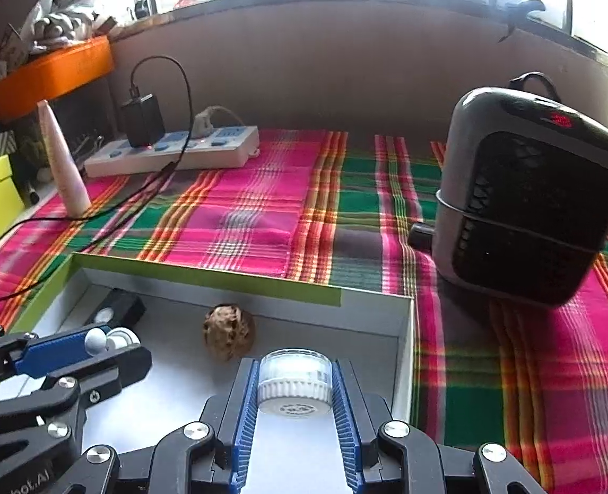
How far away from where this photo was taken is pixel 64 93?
0.371 metres

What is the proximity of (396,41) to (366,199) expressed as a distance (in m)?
0.291

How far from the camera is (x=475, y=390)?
0.491 feet

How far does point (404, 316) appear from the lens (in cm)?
16.5

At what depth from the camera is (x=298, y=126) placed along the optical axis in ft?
1.676

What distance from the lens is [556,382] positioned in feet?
0.471

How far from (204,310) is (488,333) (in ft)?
0.597

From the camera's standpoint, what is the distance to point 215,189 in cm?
32.1

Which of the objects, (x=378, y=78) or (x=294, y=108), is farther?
(x=294, y=108)

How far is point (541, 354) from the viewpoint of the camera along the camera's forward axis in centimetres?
16.0

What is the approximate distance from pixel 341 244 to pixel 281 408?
0.155 metres

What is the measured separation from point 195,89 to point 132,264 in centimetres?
42.5

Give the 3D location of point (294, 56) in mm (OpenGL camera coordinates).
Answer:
(-12, 297, -444)

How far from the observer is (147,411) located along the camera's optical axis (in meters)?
0.147

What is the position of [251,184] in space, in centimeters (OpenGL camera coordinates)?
(-5.3, 6.4, -32.7)

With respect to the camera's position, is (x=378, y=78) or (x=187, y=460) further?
(x=378, y=78)

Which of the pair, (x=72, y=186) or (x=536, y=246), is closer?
(x=536, y=246)
